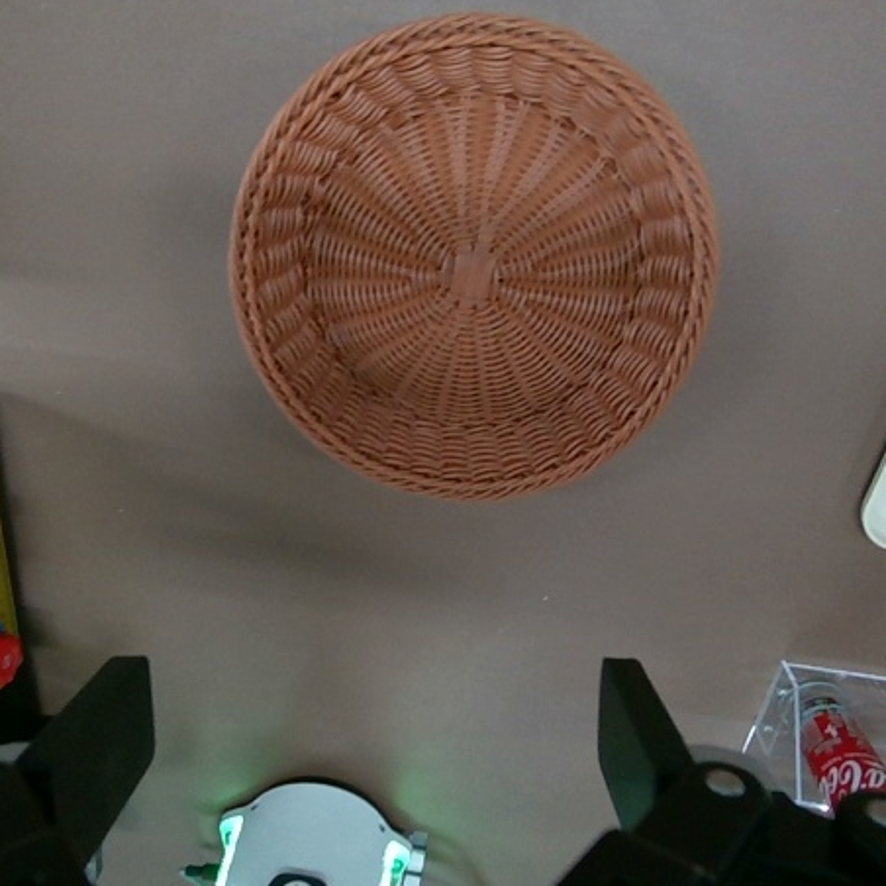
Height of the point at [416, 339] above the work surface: 1.6 cm.
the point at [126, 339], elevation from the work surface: 0.0 cm.
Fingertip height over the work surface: 38.4 cm.
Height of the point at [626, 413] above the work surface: 4.8 cm.
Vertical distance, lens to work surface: 51.1 cm.
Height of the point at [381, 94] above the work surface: 3.3 cm.
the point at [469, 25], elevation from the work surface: 5.6 cm.
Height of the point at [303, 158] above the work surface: 3.8 cm.
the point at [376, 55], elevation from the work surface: 5.6 cm.
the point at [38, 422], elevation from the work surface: 0.0 cm.
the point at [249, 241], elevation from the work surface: 5.6 cm.
